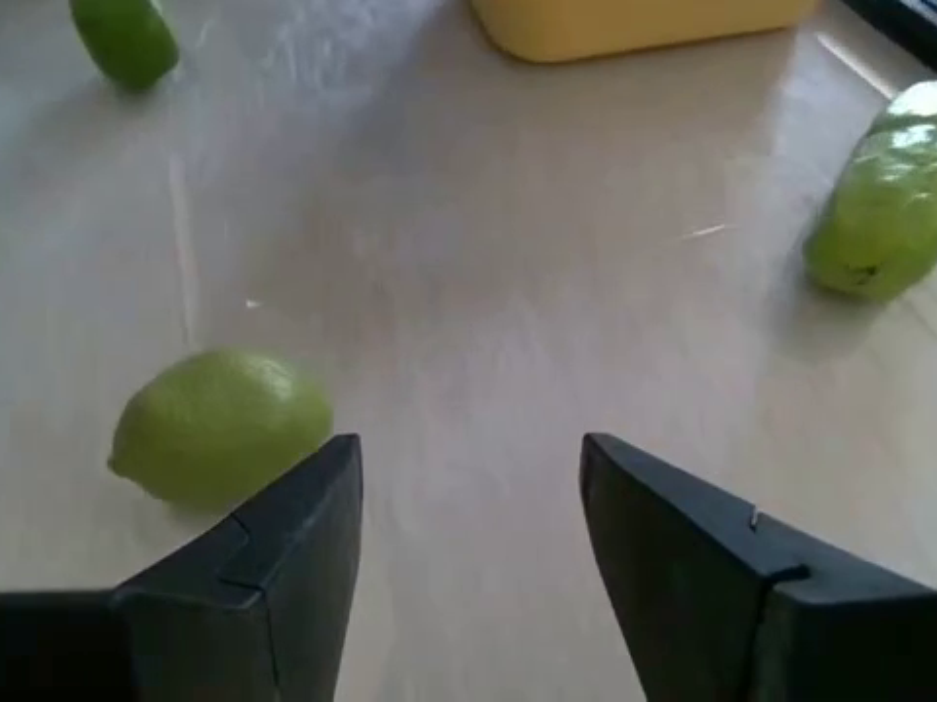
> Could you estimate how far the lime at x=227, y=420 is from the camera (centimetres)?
17.1 centimetres
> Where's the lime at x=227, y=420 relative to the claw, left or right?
left
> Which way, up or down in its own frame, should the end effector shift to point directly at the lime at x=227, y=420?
down
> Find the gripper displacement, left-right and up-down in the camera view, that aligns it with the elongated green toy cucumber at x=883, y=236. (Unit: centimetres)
right 14.5 centimetres, then up 1.8 centimetres
